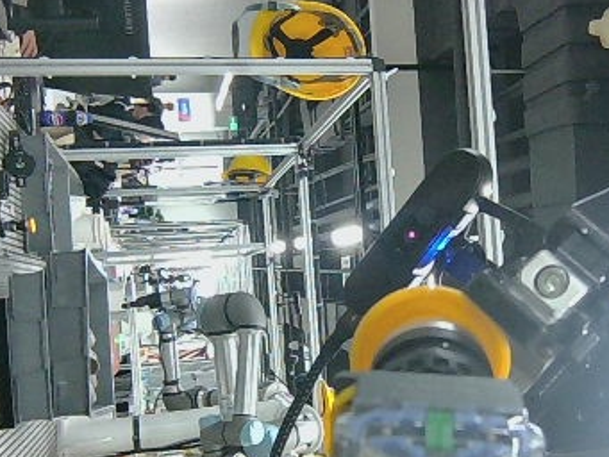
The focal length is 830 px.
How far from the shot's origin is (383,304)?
12.16 inches

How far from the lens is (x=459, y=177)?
36.0cm

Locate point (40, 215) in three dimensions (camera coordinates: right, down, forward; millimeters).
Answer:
(-712, -34, 2322)

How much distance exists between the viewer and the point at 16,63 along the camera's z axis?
1.89 meters

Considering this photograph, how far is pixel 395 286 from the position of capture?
37.3cm

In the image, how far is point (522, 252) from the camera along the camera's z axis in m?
0.38

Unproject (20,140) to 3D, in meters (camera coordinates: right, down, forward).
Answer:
(-0.754, -0.233, 2.308)

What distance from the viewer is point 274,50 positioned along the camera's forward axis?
196.6 centimetres

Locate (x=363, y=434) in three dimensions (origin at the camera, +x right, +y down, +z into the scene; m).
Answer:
(0.016, 0.057, 0.225)

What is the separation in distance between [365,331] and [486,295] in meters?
0.05

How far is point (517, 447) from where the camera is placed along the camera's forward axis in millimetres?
224

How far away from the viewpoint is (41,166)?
236.0cm

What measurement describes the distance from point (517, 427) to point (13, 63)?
6.046 feet

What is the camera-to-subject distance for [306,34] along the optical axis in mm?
1986

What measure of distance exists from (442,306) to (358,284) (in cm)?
9.2
